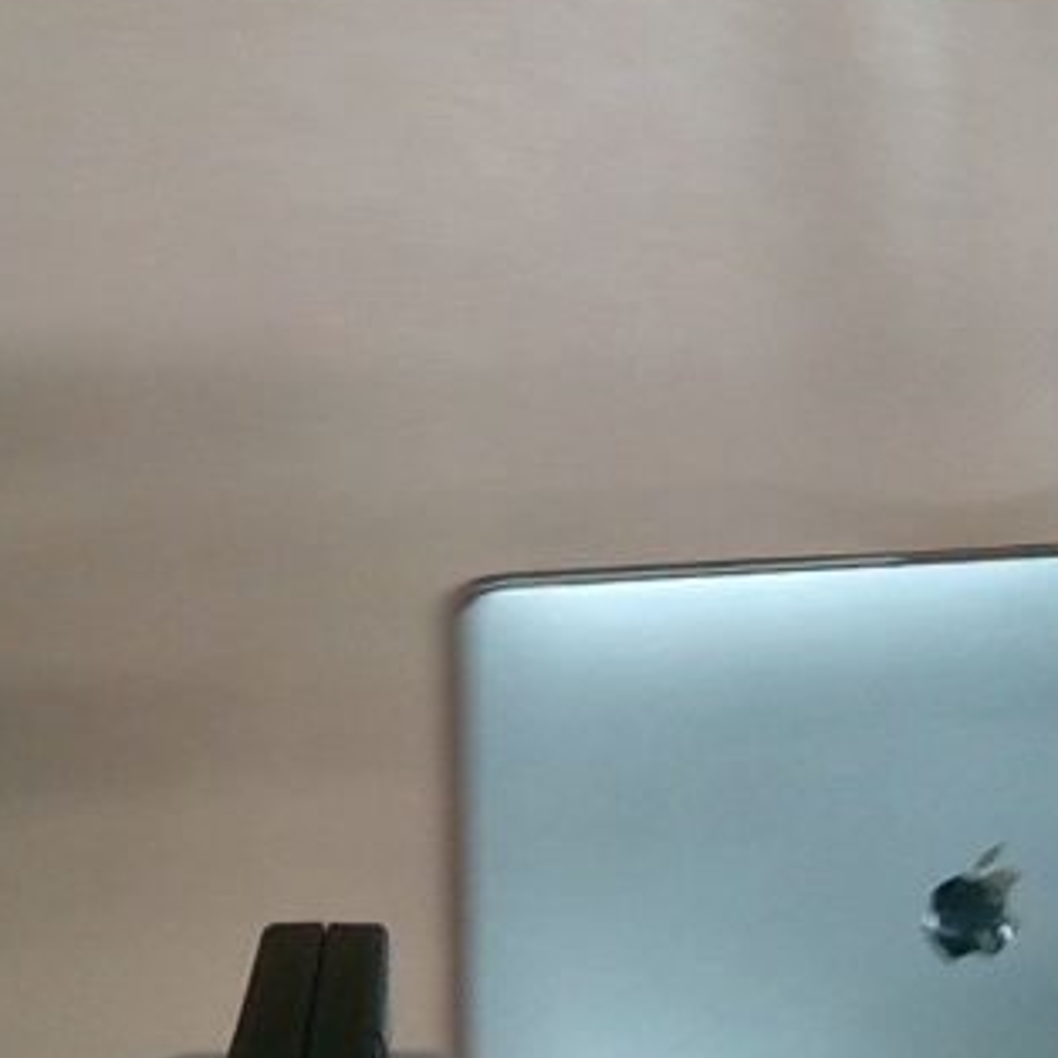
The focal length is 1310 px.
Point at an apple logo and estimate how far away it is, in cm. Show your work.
Location: (965, 921)
Edges: (934, 942), (1012, 888)
Size in pixels = sqrt((1012 - 934)**2 + (942 - 888)**2) = 95 px
Real size ~ 2.9 cm
Distance from the camera = focal length * real size / size in pixels = 1310 * 2.9 / 95 = 40.0 cm
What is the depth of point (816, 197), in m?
0.351
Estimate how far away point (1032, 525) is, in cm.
38.1
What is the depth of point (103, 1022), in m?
0.371
